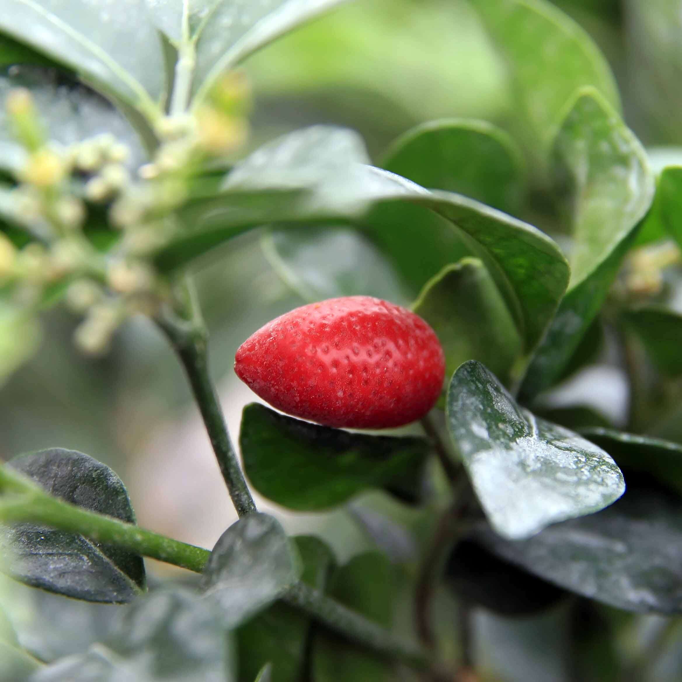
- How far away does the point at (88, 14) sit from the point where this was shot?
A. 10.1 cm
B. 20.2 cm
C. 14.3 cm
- A
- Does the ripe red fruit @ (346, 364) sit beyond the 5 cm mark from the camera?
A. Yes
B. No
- A
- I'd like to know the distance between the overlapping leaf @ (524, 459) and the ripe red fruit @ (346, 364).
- 1.8 cm.
